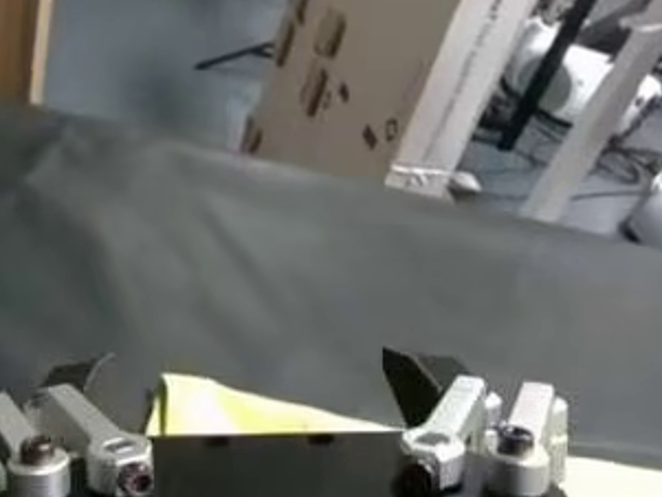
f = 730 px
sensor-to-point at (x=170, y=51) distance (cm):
226
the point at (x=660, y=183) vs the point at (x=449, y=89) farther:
point at (x=660, y=183)
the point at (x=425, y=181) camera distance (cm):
119
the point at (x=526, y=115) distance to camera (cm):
243
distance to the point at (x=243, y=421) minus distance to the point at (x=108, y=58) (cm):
-187
